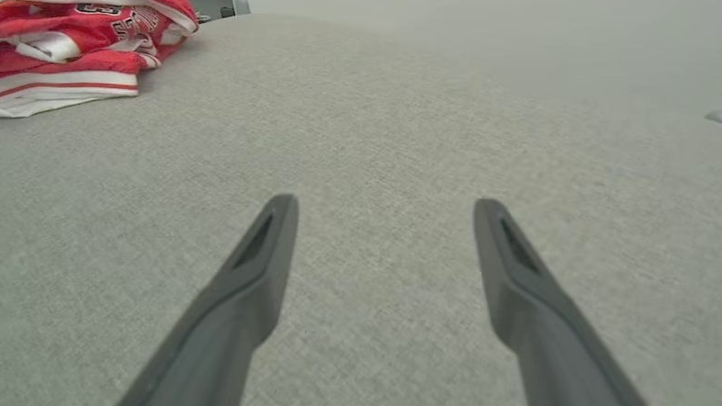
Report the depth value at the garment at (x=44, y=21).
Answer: 336 millimeters
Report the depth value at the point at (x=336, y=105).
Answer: 321 millimeters
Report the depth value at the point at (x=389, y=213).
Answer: 223 millimeters
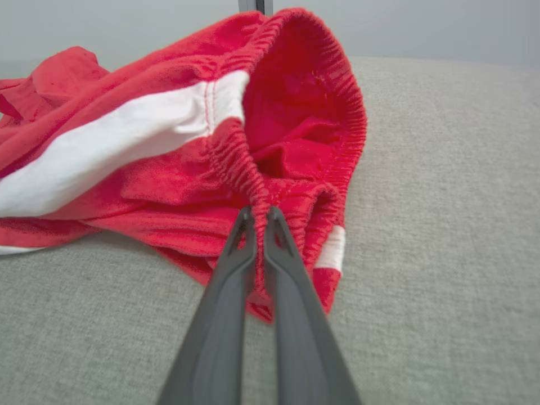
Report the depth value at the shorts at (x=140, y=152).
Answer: 111 millimeters
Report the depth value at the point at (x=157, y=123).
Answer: 103 millimeters
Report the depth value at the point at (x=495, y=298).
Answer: 118 millimeters
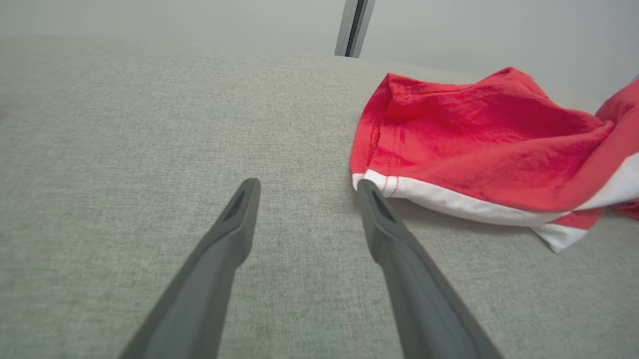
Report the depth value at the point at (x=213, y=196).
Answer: 148 millimeters
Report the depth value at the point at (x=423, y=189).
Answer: 152 millimeters
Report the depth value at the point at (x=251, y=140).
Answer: 184 millimeters
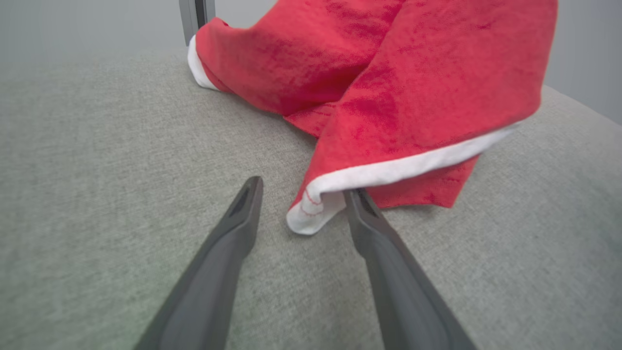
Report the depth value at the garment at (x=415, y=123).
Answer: 96 millimeters
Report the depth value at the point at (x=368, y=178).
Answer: 90 millimeters
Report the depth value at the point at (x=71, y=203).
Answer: 98 millimeters
